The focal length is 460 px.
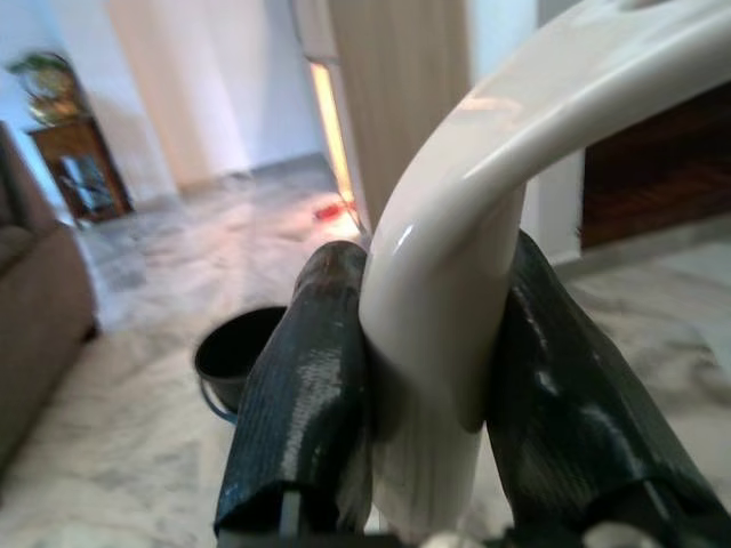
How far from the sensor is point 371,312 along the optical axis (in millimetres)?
65

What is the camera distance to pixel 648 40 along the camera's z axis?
0.065 m

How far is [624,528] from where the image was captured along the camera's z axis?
2.94 inches

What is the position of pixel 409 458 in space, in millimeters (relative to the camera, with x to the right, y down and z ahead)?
(8, 32, 78)

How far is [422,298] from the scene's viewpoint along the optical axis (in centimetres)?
5.8

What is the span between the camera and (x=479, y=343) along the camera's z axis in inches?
2.49

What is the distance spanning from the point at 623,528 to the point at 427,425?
3.7 centimetres

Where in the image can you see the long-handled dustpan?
(480, 194)

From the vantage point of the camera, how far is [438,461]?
0.078m

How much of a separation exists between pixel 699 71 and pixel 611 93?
0.035 ft

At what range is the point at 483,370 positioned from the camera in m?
0.067

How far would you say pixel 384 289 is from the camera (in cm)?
6.1

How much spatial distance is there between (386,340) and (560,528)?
46mm

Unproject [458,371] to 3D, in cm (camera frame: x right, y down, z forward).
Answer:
(1.3, 1.5, 6.4)
